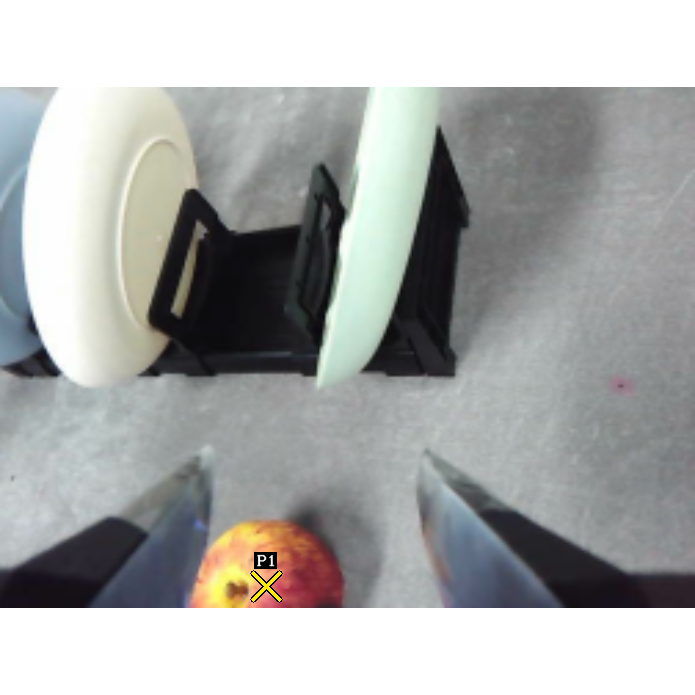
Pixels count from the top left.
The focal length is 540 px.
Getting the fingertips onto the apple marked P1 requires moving 2.3 cm to the left, 11.3 cm down and 7.9 cm forward.
